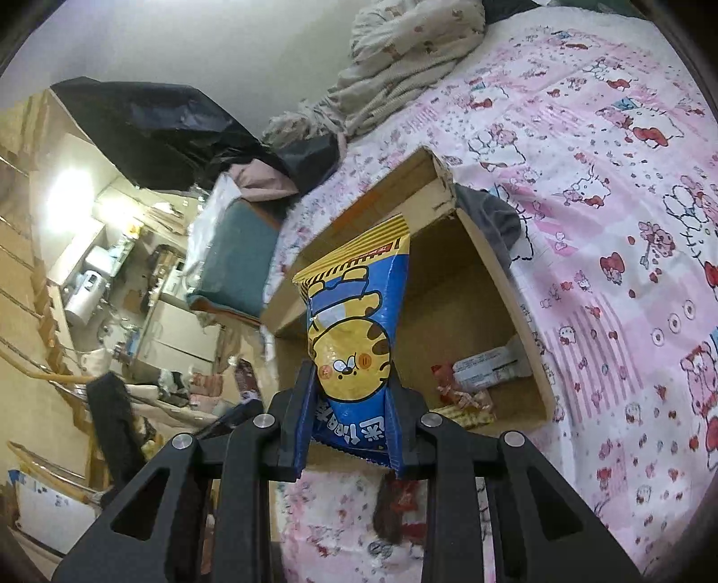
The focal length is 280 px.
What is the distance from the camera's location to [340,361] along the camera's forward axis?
10.9 cm

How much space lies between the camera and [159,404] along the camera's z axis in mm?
1206

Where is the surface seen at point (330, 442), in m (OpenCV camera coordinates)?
(-0.007, 0.060, 0.104)

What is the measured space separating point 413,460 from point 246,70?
1.776 metres

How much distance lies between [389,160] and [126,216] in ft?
10.766

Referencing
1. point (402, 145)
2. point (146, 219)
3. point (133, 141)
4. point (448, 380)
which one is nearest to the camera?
point (448, 380)

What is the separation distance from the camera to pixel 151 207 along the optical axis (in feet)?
8.468

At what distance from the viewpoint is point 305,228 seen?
0.780 m

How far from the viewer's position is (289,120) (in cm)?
95.0

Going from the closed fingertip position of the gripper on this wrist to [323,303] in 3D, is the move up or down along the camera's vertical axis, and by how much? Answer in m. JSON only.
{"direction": "up", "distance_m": 0.034}

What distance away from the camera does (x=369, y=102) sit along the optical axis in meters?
0.761

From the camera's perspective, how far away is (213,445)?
70 millimetres

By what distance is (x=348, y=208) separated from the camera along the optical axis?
1.380 feet

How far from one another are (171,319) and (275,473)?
2.912 metres

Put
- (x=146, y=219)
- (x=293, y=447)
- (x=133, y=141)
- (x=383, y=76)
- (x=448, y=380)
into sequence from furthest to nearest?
(x=146, y=219) > (x=133, y=141) > (x=383, y=76) > (x=448, y=380) > (x=293, y=447)

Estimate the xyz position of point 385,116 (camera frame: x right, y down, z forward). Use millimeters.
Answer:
(119, -580, 740)

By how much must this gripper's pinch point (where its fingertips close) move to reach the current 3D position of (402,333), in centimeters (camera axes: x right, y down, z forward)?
(6.8, 0.8, 21.3)

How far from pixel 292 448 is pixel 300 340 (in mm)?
314

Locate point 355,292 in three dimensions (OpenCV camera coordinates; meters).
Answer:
(0.003, -0.003, 0.117)

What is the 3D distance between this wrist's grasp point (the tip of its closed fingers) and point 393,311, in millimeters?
41

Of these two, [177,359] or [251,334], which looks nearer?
[251,334]

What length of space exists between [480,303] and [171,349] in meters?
2.727

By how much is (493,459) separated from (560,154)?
394 millimetres

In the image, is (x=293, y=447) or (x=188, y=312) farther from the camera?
(x=188, y=312)

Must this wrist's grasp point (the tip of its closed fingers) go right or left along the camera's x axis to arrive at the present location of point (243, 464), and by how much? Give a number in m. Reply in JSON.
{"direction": "left", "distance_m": 0.028}

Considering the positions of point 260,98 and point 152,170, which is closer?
point 152,170

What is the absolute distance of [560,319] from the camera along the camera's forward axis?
0.217 m
